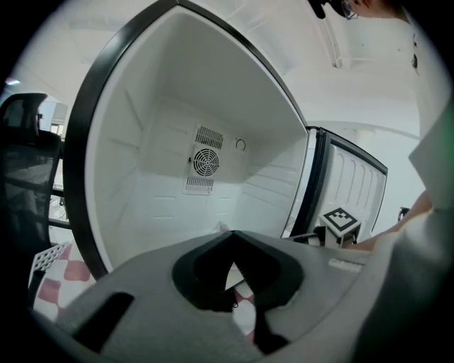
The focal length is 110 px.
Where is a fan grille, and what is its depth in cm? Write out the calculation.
Location: (206, 162)
Opposite edges: (206, 149), (206, 176)
Span in the image = 176 − 149 = 27 px
Actual span ≈ 8.2 cm
Distance from the camera = focal length × actual span / span in the image = 110 × 8.2 / 27 = 33.4 cm
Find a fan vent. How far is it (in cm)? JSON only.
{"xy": [207, 136], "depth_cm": 30.2}
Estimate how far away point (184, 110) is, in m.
0.235
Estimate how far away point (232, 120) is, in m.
0.278
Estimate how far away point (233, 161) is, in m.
0.382
